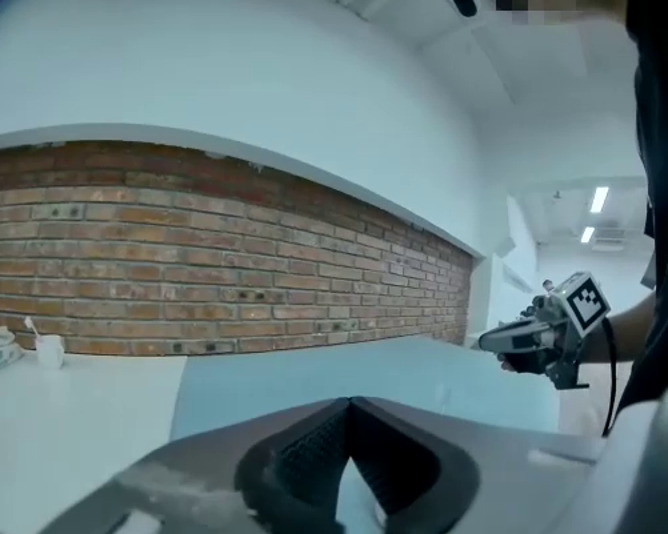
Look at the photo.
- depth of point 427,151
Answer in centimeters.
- 101.7 cm.
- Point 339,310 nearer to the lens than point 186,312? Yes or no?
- no
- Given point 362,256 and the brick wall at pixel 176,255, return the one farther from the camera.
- Point 362,256 sits farther back.
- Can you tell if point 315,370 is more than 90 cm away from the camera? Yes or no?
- no
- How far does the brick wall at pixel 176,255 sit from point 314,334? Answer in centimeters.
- 55.5 cm
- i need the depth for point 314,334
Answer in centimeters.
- It's about 76.5 cm away.
